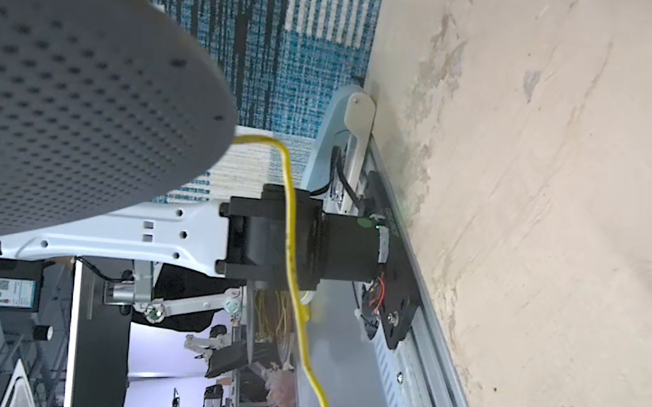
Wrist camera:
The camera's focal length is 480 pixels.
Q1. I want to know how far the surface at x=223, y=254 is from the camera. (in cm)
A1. About 44 cm.

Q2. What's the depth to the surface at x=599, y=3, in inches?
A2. The surface at x=599, y=3 sits about 8 in away.

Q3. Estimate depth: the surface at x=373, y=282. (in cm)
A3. Close to 48 cm.

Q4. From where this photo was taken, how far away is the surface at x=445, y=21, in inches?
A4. The surface at x=445, y=21 sits about 16 in away.

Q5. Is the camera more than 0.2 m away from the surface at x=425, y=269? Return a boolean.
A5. True

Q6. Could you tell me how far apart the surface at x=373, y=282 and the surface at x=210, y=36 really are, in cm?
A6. Just about 40 cm.

